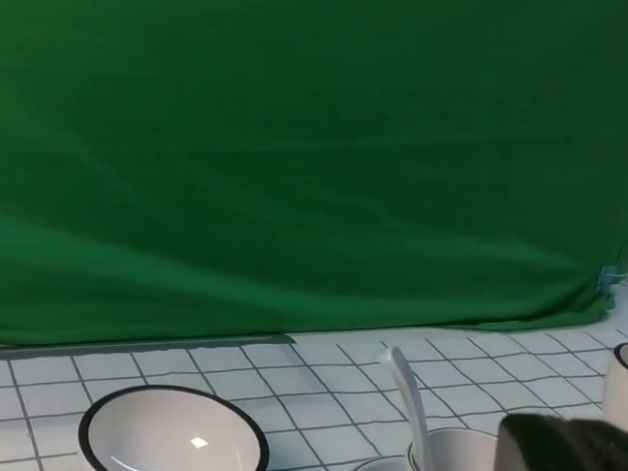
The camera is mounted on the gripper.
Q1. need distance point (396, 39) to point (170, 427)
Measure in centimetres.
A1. 36.6

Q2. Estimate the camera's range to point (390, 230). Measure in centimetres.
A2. 79.4

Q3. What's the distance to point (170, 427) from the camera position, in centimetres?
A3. 54.7

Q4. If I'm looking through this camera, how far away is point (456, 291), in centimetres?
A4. 85.4

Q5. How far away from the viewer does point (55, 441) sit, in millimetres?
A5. 561

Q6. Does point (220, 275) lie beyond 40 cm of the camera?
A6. yes

